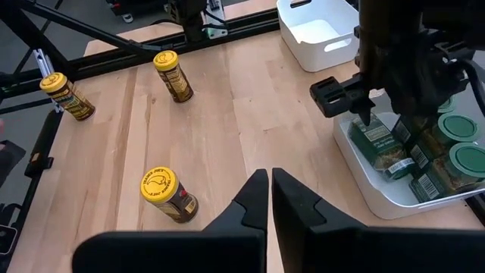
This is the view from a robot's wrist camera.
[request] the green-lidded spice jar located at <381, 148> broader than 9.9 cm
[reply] No.
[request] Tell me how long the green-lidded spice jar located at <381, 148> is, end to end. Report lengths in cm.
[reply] 11.1
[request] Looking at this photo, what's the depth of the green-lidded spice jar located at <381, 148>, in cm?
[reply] 36.1
